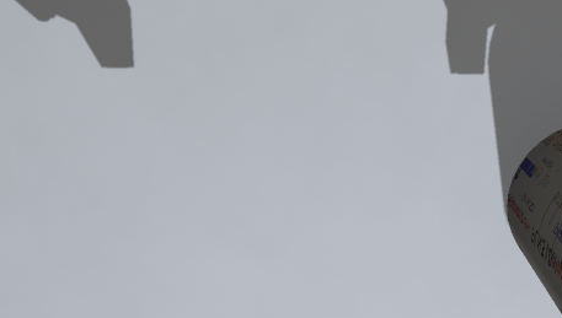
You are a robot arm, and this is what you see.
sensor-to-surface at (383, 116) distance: 24.3 cm
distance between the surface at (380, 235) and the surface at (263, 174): 5.3 cm
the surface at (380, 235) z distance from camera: 25.8 cm
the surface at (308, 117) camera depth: 24.5 cm
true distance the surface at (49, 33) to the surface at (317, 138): 10.8 cm
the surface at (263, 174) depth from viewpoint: 25.4 cm
